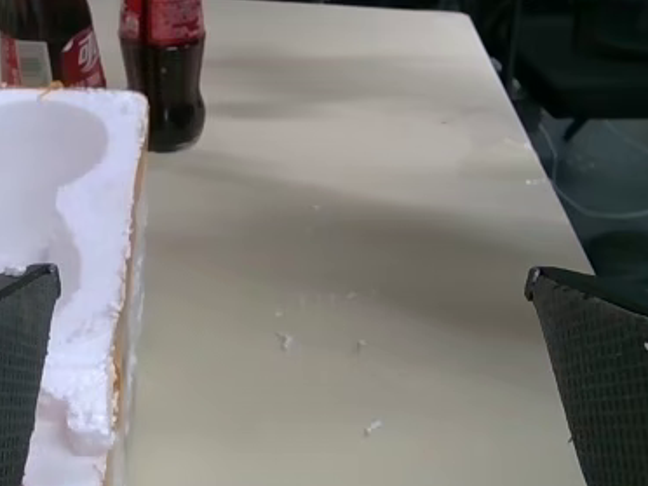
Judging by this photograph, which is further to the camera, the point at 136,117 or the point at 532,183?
the point at 532,183

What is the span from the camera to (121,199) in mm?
233

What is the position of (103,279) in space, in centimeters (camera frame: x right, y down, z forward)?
(-6.5, 1.1, 20.0)

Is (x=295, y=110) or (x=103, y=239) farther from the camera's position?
(x=295, y=110)

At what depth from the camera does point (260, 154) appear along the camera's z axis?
1.497ft

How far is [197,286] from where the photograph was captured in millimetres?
348

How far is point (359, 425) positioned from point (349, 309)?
0.231 ft

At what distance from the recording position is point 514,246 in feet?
1.340

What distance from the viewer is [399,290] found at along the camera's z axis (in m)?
0.365

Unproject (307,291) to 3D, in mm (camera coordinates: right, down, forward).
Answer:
(-9, 25, 355)

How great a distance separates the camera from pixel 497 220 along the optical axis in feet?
1.403

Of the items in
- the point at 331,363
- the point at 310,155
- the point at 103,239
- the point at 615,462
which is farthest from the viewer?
the point at 310,155

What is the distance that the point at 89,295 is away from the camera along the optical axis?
0.194m

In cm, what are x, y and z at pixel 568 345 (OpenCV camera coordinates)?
(3.1, 1.3, 9.4)

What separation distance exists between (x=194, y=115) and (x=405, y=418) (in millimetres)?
243

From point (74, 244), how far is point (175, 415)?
0.334 ft

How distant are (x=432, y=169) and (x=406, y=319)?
0.488 ft

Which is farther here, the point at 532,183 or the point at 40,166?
the point at 532,183

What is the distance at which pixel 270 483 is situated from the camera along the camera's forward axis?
0.267 metres

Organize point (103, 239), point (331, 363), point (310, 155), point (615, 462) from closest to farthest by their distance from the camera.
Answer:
point (615, 462), point (103, 239), point (331, 363), point (310, 155)

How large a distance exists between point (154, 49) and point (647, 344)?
376 mm

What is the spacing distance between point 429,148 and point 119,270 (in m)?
0.324

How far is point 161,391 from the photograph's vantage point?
0.293 metres
